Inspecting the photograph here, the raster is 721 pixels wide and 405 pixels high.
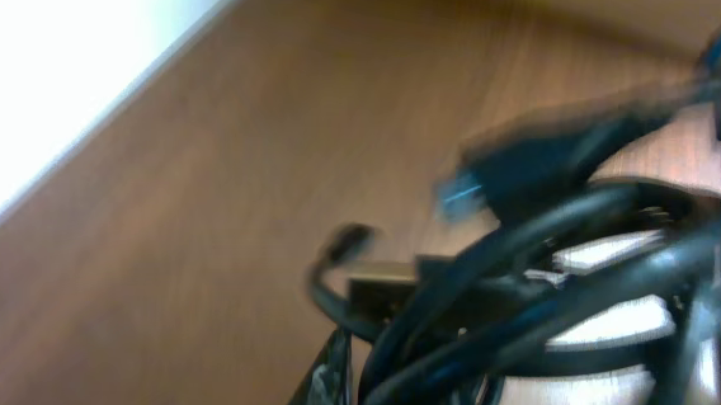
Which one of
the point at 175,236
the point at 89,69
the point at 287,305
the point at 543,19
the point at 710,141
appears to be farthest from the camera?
the point at 543,19

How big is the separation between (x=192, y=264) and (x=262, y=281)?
0.238 ft

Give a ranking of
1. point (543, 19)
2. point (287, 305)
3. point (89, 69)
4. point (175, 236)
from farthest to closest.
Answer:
point (543, 19) → point (89, 69) → point (175, 236) → point (287, 305)

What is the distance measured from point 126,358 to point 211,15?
48.5cm

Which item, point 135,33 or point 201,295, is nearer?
point 201,295

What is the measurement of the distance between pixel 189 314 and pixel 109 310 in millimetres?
73

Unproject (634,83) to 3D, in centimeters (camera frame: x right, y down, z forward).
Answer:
(41.4, -18.1, 60.5)

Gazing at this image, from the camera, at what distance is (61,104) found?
454 millimetres

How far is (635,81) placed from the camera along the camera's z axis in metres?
0.607

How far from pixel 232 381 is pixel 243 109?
1.057 feet

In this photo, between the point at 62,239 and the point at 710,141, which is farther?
the point at 710,141

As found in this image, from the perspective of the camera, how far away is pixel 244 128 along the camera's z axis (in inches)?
20.13

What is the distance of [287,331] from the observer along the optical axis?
15.20 inches

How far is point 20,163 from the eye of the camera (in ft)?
1.431

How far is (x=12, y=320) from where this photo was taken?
0.379m

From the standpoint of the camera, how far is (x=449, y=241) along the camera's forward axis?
445 mm

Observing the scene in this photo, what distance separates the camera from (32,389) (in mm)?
351

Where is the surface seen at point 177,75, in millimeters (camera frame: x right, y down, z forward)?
(-242, -168, 552)

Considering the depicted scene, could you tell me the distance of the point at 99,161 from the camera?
0.474 m

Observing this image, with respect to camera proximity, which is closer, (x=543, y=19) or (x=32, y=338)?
(x=32, y=338)

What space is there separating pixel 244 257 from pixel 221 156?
13.4cm

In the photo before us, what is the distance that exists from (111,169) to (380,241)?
312 millimetres

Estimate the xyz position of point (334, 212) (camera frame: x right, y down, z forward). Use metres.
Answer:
(-0.028, 0.011, 0.456)
